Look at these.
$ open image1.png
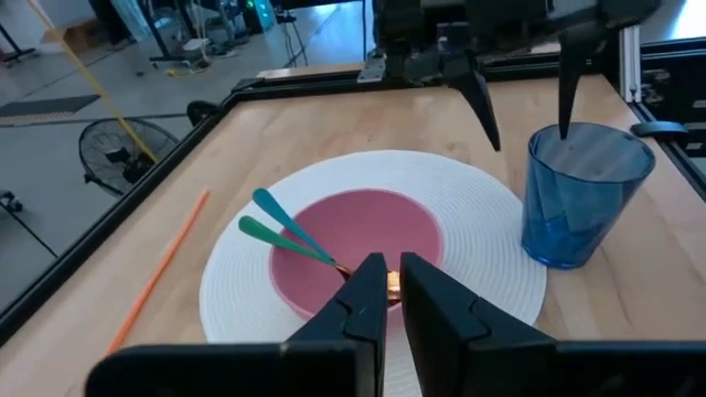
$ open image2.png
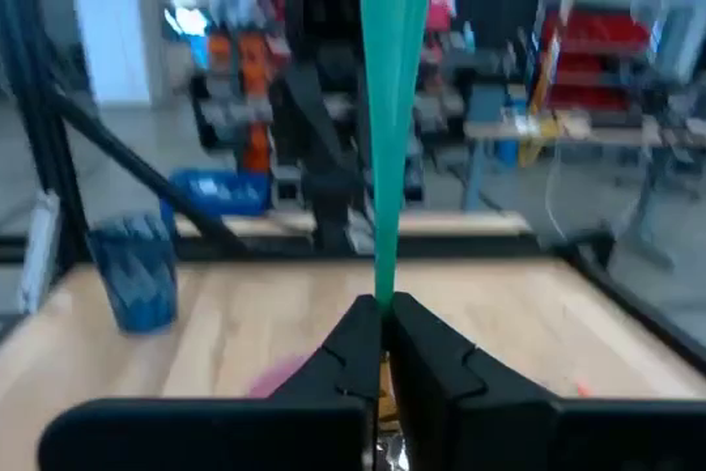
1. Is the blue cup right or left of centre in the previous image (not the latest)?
right
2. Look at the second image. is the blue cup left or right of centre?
left
